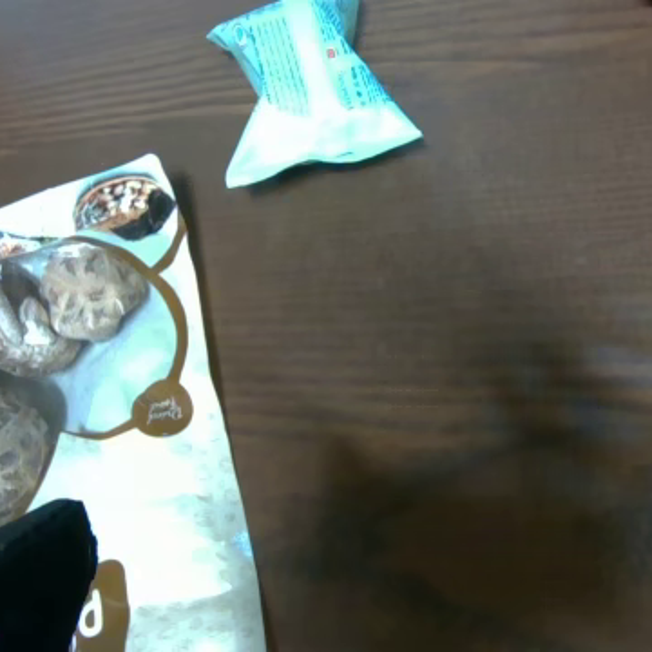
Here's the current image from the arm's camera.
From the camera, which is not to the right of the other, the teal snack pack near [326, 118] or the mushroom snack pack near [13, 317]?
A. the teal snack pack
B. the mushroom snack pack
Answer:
B
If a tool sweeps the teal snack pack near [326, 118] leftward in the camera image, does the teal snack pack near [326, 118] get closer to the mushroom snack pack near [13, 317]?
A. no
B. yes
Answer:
B
